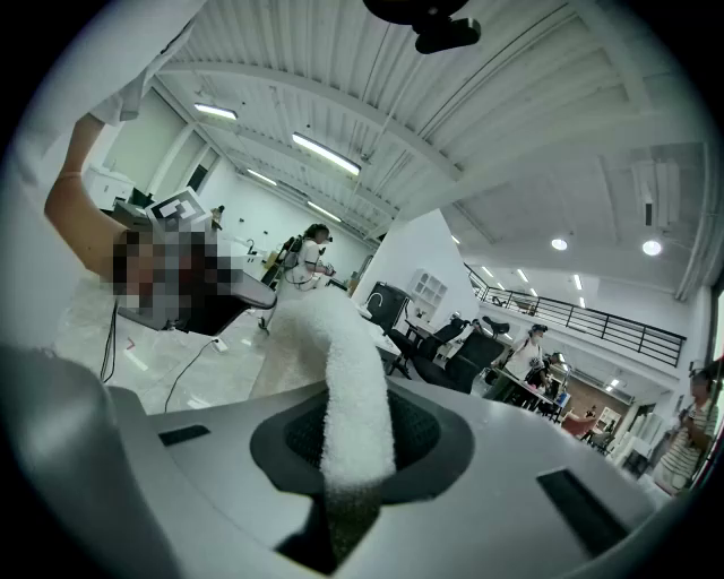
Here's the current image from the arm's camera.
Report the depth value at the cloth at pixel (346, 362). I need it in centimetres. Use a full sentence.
The cloth at pixel (346, 362) lies at roughly 5.9 centimetres from the camera.
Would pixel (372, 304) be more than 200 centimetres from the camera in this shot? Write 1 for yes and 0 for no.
1
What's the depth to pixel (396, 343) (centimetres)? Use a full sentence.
Along the camera's viewing axis, pixel (396, 343) is 218.8 centimetres out.
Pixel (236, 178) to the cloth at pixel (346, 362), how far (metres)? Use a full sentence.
The straight-line distance between pixel (236, 178) and the cloth at pixel (346, 362) is 8.218 metres.
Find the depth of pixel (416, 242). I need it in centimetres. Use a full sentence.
Pixel (416, 242) lies at roughly 404.1 centimetres from the camera.
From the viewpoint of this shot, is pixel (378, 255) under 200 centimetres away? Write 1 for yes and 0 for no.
0
